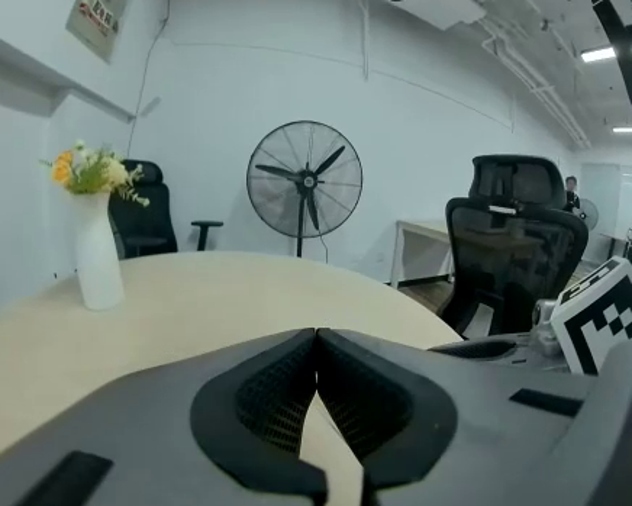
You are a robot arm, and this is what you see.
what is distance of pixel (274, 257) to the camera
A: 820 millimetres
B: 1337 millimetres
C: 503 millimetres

A

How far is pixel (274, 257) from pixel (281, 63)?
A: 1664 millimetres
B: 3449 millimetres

A

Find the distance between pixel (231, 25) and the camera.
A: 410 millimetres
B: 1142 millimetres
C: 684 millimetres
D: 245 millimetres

B

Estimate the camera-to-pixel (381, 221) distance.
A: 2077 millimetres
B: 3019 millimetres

A

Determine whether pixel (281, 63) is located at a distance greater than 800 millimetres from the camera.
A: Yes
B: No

A

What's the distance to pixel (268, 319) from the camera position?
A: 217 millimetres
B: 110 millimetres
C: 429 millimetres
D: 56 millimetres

C

